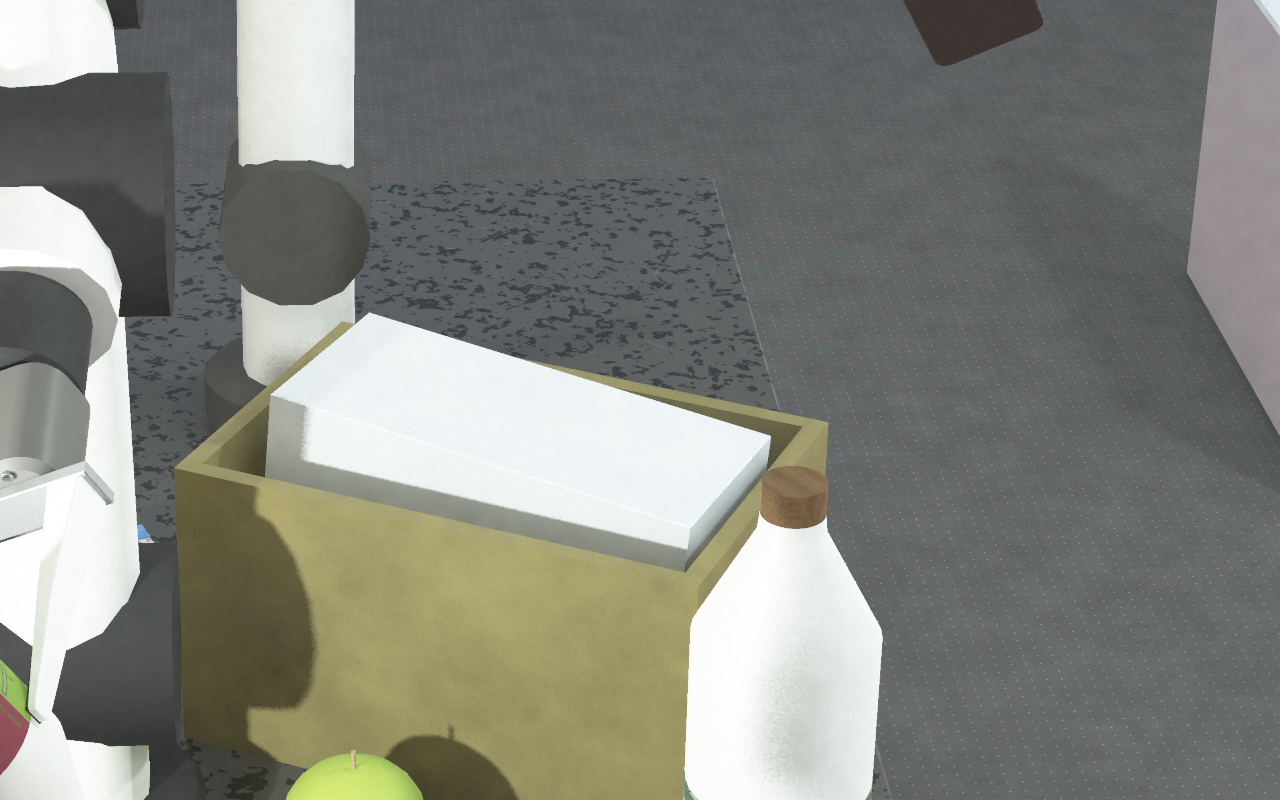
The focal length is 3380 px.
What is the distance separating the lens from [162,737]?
5.634 ft

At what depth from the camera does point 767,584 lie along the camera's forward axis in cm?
151.3

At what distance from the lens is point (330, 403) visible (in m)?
1.822

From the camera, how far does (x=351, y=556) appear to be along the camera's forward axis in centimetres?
178.4

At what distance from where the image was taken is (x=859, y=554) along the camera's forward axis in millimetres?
3417

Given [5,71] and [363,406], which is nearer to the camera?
[5,71]

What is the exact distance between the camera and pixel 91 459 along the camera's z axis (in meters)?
1.618

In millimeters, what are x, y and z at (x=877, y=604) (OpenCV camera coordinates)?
(234, 201, 3329)

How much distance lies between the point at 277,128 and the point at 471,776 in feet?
1.610

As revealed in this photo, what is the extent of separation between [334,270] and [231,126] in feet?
7.468

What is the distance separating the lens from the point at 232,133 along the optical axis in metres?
4.350

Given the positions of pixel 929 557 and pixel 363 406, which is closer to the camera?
pixel 363 406

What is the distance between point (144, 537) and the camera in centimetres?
202.5

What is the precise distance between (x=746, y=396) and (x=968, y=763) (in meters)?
0.899

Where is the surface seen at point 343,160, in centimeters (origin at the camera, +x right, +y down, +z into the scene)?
(-18.7, -15.1, 213.6)

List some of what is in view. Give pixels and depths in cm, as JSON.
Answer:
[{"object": "bottle", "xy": [784, 662], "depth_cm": 151.0}]

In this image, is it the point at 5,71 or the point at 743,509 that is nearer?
the point at 5,71

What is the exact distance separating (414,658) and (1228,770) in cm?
145.6
